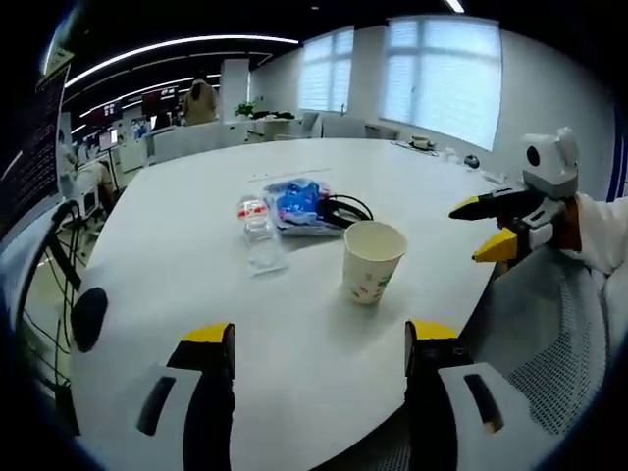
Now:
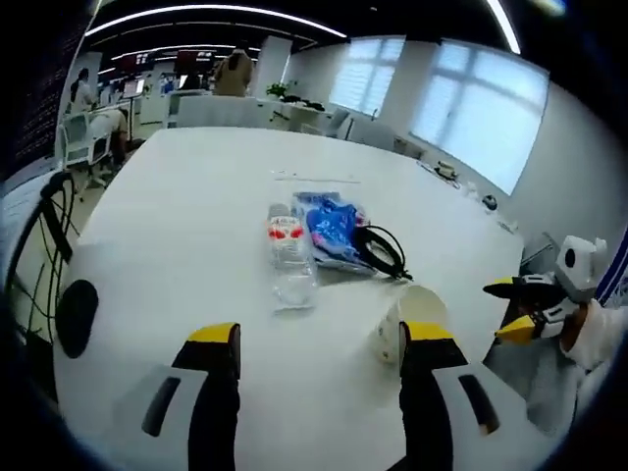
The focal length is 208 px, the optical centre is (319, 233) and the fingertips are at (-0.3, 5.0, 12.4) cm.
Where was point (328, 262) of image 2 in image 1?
[292, 229]
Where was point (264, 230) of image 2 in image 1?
[239, 221]
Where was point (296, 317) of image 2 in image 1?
[271, 277]
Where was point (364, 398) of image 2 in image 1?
[341, 338]
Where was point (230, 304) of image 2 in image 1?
[213, 283]
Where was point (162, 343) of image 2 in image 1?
[162, 323]
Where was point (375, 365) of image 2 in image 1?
[348, 306]
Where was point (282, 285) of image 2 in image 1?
[255, 255]
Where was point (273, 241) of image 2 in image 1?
[243, 223]
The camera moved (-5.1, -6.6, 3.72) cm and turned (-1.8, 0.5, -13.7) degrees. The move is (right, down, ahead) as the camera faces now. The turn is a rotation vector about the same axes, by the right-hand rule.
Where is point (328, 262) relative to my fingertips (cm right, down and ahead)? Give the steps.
In image 1: (292, 229)
Lens distortion: small
With the camera's turn undone = (292, 229) rotated by (1.8, -0.5, 13.7) degrees = (293, 216)
Shift in y = 216 - 262 = -46 px
Pixels from centre = 216 - 233 = -17 px
Depth = (focal length * move down - pixels from centre * move ahead) / shift = (208 * (-6.6) - (-17) * 3.72) / (-46) = (-1372.8 - (-63.24)) / (-46) = -1309.56 / (-46) = 28.5 cm
Right of the camera = (x - centre x) * depth / focal length = (328 - 319) * 28.5 / 208 = 1.2 cm
Down from the camera = (y - centre y) * depth / focal length = (262 - 233) * 28.5 / 208 = 4.0 cm
Offset = (right, down, depth) - fingertips = (1.2, 4.0, 28.5) - (-0.3, 5.0, 12.4) = (1.5, -1.0, 16.1) cm
Is that point where the fingertips would close? no
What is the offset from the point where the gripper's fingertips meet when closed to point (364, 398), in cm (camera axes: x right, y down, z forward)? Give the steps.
In image 1: (341, 338)
Lens distortion: too large to triangulate
Depth ≈ 16.4 cm
Right of the camera ≈ 4.8 cm
Down from the camera ≈ 17.5 cm
Offset = (right, down, depth) - fingertips = (4.8, 17.5, 16.4) - (-0.3, 5.0, 12.4) = (5.1, 12.5, 4.0) cm
Is that point where the fingertips would close? no
